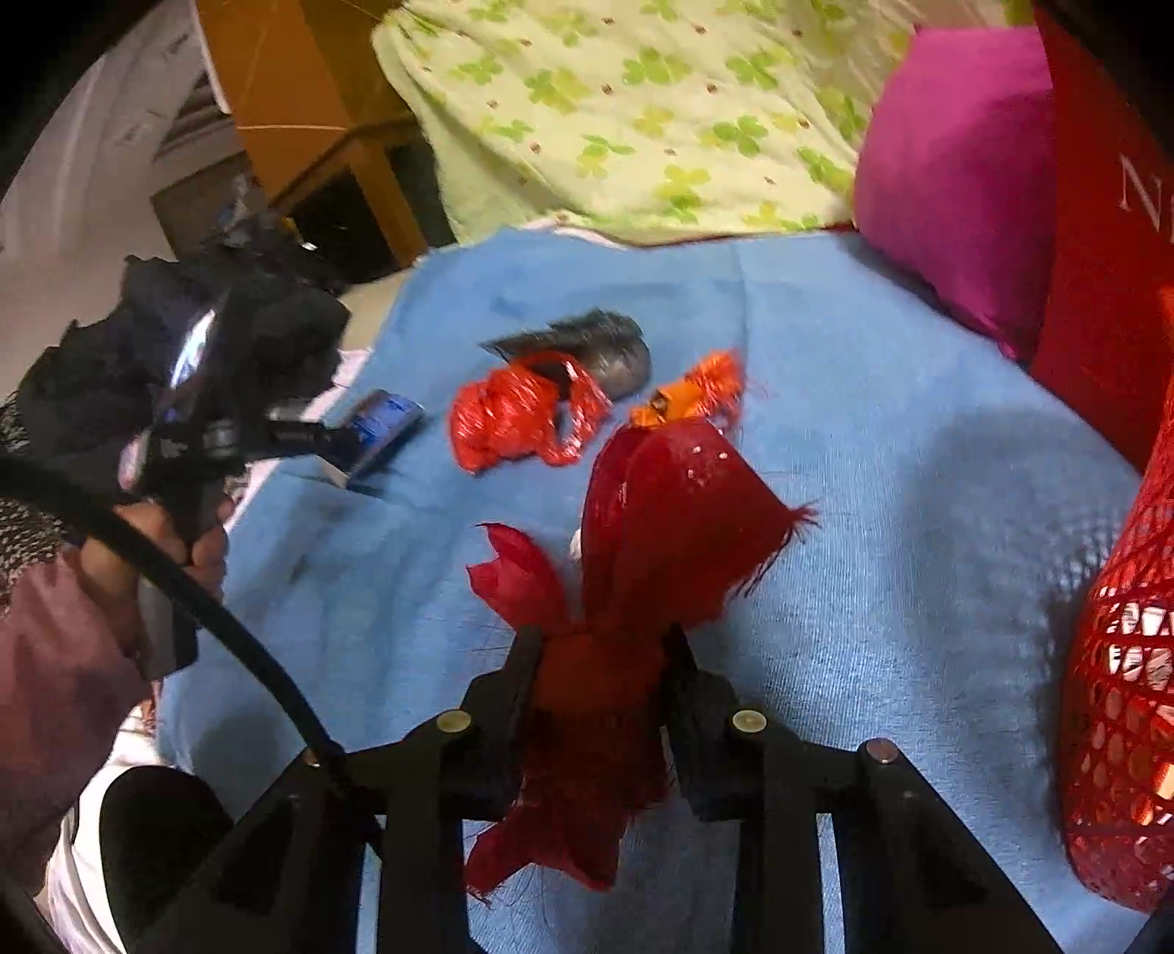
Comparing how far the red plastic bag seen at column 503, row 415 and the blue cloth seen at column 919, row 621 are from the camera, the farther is the red plastic bag.
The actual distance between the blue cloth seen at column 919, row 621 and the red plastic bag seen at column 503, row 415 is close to 23.9 centimeters.
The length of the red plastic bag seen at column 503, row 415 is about 10.1 centimeters.
